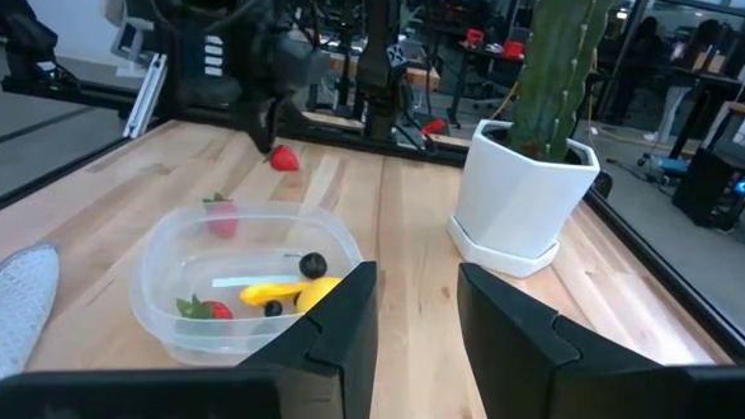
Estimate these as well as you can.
Along the gripper's pointing direction, the dark round berry at (312, 267) lies ahead of the fingertips by 9.4 inches.
The side-to-side move that centers the gripper on the dark round berry at (312, 267) is 3.1 inches left.
